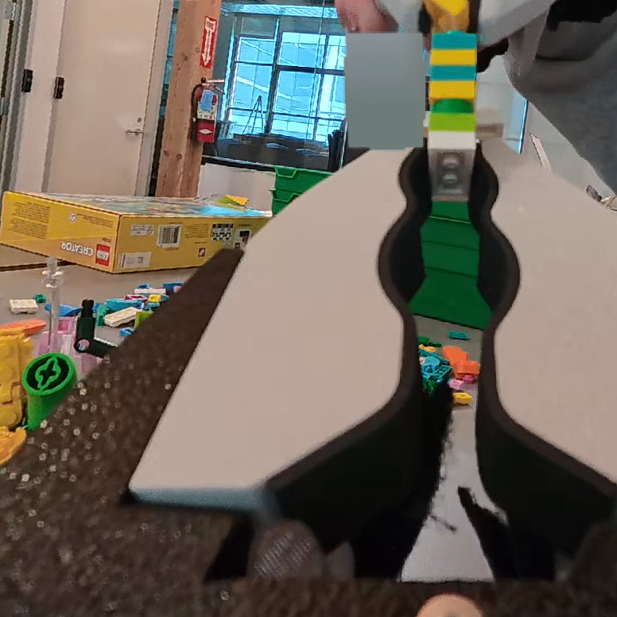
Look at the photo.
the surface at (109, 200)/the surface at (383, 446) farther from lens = surface at (109, 200)
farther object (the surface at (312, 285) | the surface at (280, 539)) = surface at (312, 285)
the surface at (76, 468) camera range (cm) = 7.6
